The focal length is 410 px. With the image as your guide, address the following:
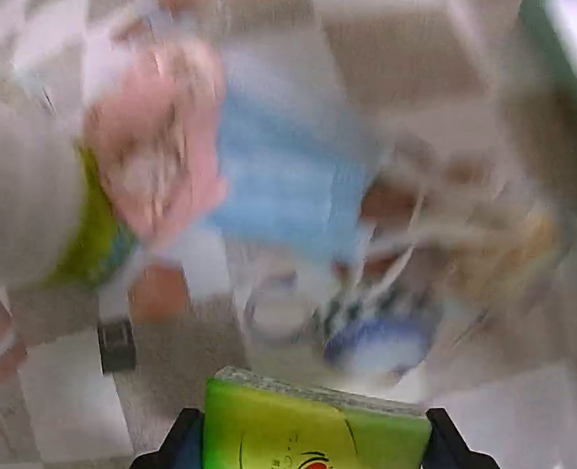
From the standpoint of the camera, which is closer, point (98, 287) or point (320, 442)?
point (320, 442)

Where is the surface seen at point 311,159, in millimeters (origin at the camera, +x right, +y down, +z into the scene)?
(9, -30, 159)

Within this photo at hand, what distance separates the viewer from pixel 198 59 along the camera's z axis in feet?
0.513

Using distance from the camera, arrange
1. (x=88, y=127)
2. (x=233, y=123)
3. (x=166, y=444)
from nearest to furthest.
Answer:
(x=166, y=444), (x=88, y=127), (x=233, y=123)

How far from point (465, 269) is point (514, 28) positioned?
0.135 meters

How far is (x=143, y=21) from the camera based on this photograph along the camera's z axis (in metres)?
0.212

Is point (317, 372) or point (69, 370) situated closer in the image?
point (317, 372)

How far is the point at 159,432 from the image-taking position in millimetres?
167

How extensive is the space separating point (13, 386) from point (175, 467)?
17.2 cm

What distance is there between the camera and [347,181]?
16.4 centimetres

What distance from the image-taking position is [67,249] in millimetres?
134

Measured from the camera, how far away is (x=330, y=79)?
0.598 ft

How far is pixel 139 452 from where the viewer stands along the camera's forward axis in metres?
0.166

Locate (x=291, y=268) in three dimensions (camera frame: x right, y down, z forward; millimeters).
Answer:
(1, 14, 169)

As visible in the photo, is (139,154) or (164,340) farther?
(164,340)

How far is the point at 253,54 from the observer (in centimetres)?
19.2

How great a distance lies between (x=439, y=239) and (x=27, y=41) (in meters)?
0.307

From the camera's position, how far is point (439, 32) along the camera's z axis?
0.585 feet

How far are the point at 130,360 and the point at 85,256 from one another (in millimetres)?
58

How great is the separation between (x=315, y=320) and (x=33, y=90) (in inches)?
9.15

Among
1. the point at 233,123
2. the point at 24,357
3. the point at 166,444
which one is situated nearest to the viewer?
the point at 166,444

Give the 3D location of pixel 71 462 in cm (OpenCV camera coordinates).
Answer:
(-12.1, 11.6, 17.2)

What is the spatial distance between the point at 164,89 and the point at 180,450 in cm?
13.2
